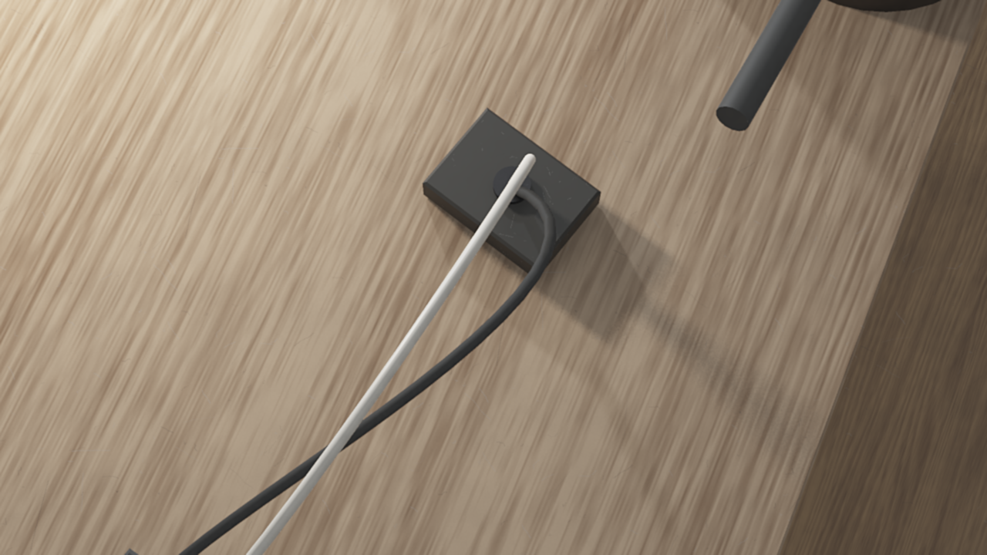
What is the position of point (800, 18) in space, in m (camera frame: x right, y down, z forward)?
(0.189, -0.160, 1.080)

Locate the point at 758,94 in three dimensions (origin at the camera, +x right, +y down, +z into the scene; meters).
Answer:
(0.159, -0.110, 1.053)

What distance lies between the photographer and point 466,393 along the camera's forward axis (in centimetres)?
114.3

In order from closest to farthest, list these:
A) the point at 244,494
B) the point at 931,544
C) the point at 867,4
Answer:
the point at 244,494 < the point at 867,4 < the point at 931,544

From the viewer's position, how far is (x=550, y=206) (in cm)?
115.2

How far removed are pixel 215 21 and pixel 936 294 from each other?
117.2 centimetres

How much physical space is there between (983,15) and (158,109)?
4.418 feet

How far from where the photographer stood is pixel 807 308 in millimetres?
1161

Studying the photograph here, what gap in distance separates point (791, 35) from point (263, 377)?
0.402 metres

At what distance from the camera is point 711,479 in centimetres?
112.8

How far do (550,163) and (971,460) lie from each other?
1.078 m

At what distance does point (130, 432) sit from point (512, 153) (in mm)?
309

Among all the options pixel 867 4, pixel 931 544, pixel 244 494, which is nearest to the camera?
pixel 244 494

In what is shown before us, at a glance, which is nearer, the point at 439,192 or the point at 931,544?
the point at 439,192

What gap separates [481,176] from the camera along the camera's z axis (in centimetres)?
115.8

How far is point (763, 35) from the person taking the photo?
3.526ft

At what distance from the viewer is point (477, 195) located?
1.154m

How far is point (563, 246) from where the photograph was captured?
3.833 feet

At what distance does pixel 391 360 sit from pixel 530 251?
0.251 m

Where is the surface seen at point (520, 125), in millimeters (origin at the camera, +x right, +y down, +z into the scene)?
(19, -104, 1197)

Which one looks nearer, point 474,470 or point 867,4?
point 474,470

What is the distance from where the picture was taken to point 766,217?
117.9 cm
